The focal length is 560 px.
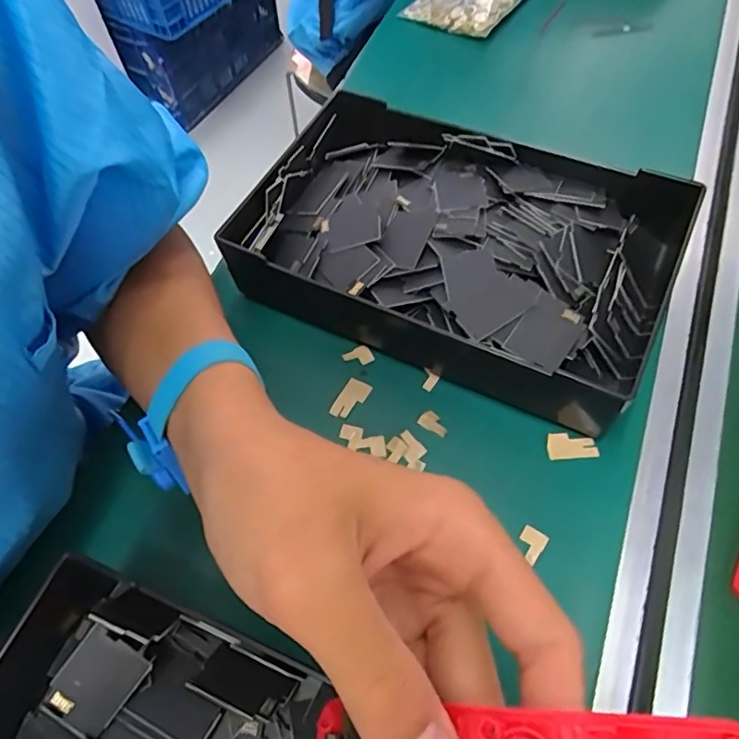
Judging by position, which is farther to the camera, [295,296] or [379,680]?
[295,296]

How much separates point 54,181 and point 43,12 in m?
0.061

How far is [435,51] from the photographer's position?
649mm

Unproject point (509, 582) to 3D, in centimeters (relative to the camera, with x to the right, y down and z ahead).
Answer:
(4.1, 6.3, 16.4)

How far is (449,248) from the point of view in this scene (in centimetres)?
32.7

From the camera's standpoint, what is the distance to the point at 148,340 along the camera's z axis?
0.938ft

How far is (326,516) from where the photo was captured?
0.537 ft

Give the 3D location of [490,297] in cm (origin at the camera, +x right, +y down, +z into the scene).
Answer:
(6.7, -4.0, 31.1)

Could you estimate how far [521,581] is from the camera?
0.164 meters

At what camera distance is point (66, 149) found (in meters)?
0.221

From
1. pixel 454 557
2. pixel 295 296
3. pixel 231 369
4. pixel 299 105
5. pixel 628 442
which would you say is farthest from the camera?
pixel 299 105

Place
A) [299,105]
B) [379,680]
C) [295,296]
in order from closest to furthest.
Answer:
1. [379,680]
2. [295,296]
3. [299,105]

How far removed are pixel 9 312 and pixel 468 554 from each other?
0.198 m

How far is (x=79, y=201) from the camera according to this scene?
0.777ft

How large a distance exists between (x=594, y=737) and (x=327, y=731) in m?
0.080

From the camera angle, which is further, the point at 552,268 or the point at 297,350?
the point at 297,350

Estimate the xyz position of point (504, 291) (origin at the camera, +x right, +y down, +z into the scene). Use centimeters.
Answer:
(7.5, -4.3, 31.1)

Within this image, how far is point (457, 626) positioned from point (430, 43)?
2.167 feet

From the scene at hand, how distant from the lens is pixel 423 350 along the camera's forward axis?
34.2 cm

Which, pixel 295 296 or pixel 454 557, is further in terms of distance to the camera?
pixel 295 296

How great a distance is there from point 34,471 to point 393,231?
231 millimetres

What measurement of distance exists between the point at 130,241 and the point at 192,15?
4.120 feet

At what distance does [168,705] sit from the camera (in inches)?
9.59
